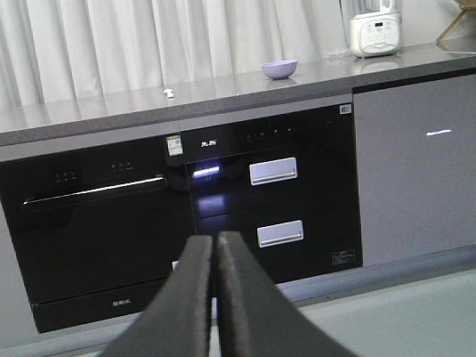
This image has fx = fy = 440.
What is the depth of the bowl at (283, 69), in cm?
160.4
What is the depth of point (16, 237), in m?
1.403
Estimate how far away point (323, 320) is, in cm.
154.3
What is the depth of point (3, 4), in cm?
183.4
